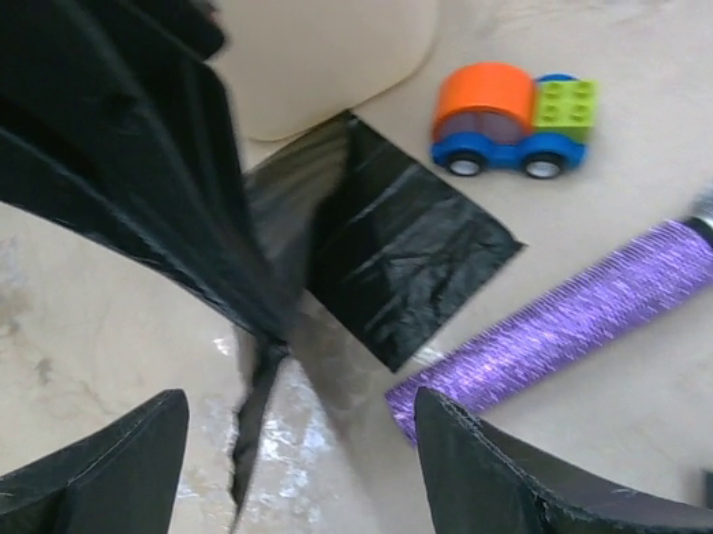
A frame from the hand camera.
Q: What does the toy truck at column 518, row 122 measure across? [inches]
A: About 2.3 inches across.
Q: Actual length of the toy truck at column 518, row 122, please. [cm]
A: Maybe 9.0 centimeters.
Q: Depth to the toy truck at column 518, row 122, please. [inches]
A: It's 12.7 inches away.
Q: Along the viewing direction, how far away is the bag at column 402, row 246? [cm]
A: I'd estimate 36.6 centimeters.
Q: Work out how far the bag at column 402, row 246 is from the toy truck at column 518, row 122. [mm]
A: Approximately 102 millimeters.
